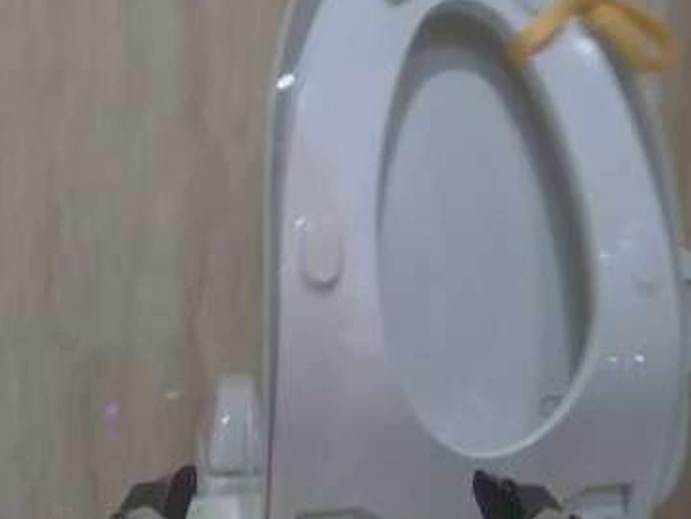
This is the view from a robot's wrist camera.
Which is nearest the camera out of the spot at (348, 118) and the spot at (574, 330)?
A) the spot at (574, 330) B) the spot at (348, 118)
B) the spot at (348, 118)
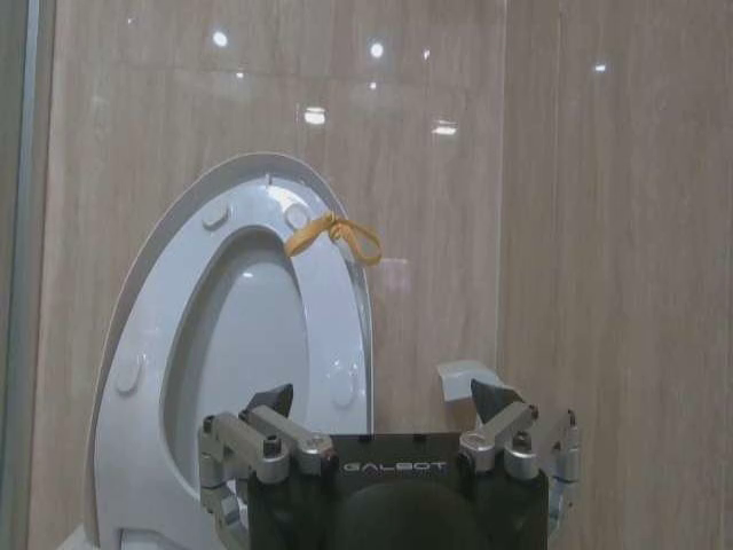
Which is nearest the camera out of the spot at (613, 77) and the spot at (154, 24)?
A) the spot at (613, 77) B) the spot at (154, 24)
A) the spot at (613, 77)
